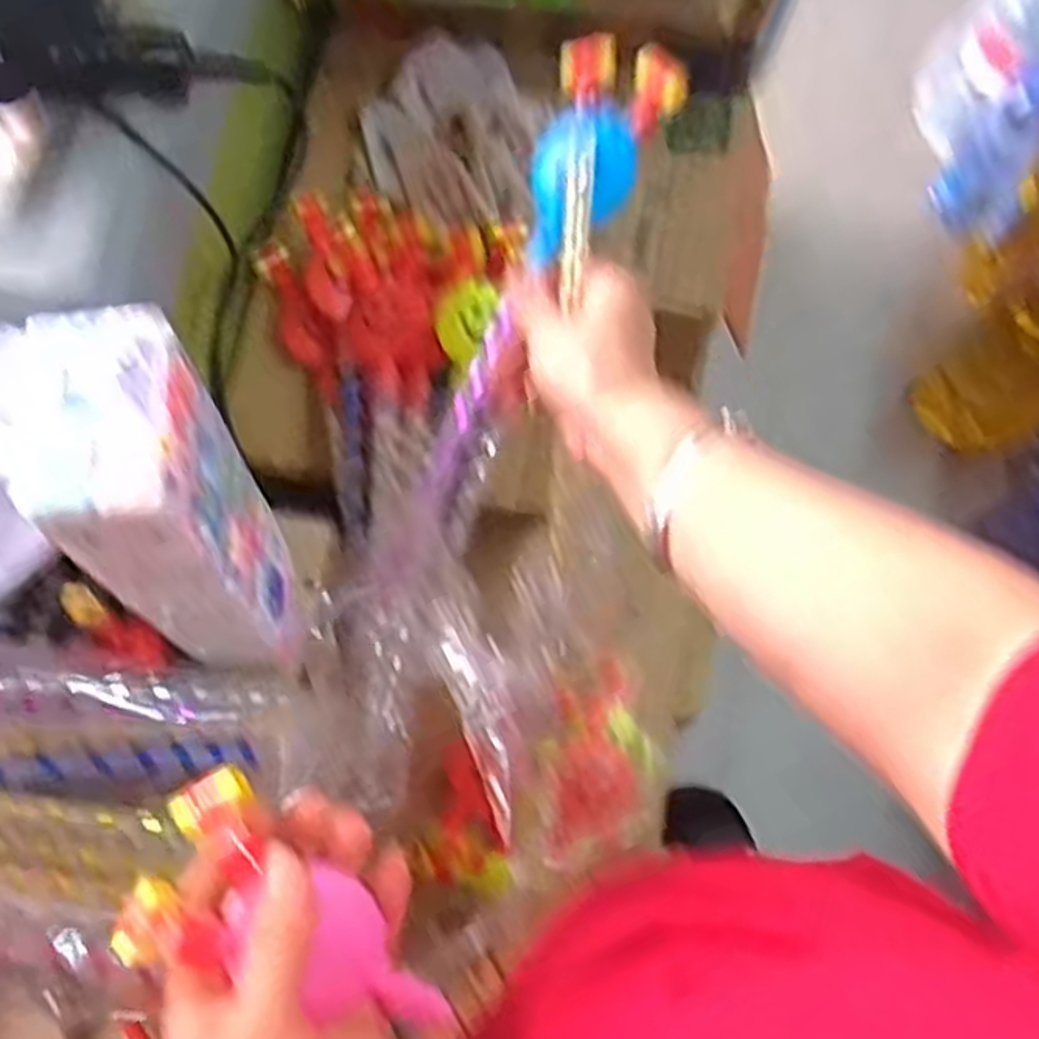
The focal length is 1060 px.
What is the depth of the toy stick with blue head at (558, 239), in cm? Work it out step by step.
Edge pixels: (613, 37), (422, 563)
True size ≈ 31.1 cm
Size in the image = √((613 − 422)² + (563 − 37)²) = 560 px
Depth = focal length × true size ÷ size in the image = 1060 × 31.1 ÷ 560 = 58.9 cm
